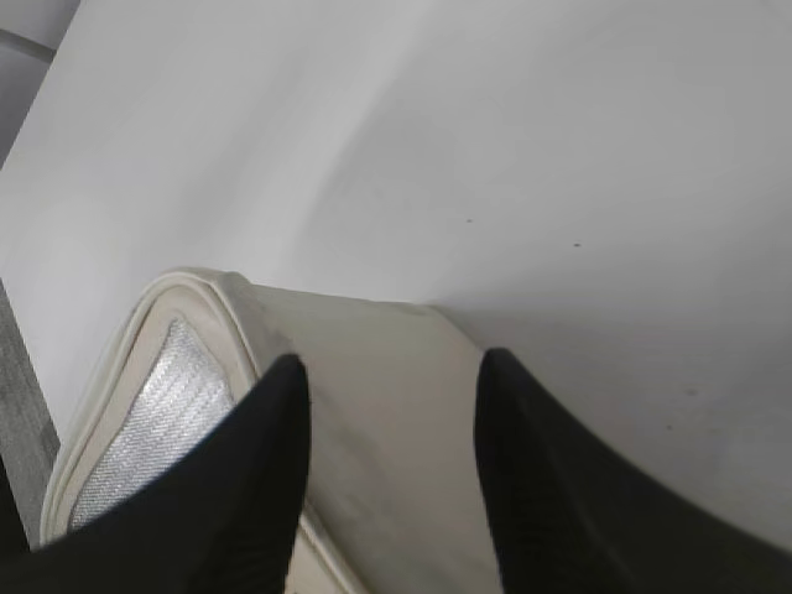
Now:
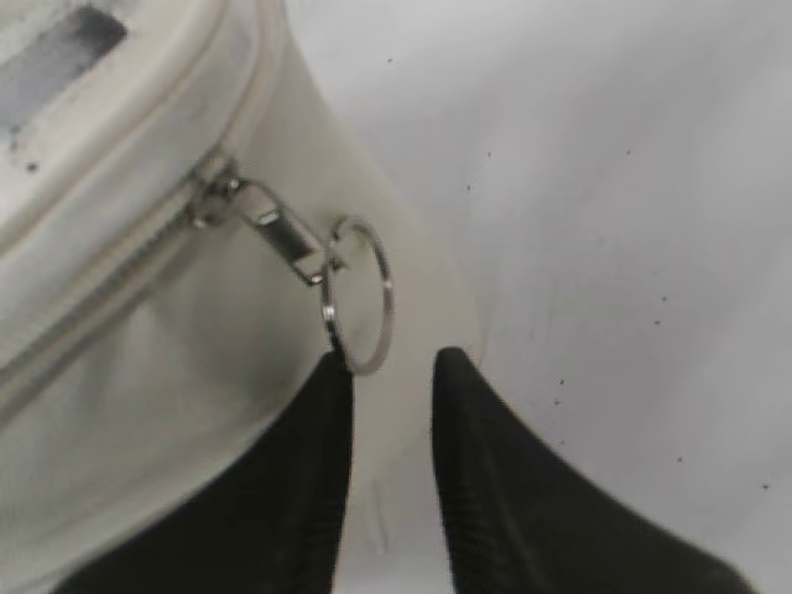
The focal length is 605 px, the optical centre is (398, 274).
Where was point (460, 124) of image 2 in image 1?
[666, 355]
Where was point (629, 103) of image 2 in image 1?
out of view
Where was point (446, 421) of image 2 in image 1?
on the gripper
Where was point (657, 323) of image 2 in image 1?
out of view
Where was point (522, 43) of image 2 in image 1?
[736, 270]
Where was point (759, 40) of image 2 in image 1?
out of view
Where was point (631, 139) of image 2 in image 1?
out of view
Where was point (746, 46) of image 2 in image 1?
out of view
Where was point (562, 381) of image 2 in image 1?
out of view
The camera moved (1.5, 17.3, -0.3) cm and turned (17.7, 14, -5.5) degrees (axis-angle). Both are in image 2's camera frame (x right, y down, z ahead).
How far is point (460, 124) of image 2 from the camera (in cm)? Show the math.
In image 1: (666, 355)
Lens distortion: small
Without the rotation = (666, 355) rotated by (-17.7, -14, 5.5) degrees = (502, 566)
Shift in y = 566 - 124 = 442 px
Pixels from centre = 566 - 274 = 292 px
Depth = (focal length * move down - pixels from centre * move ahead) / shift = (605 * 17.3 - 292 * (-0.3)) / 442 = (10466.5 - (-87.6)) / 442 = 10554.1 / 442 = 23.9 cm
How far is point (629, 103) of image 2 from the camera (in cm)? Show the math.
In image 1: out of view, so can't triangulate
Estimated depth ~ 21.5 cm
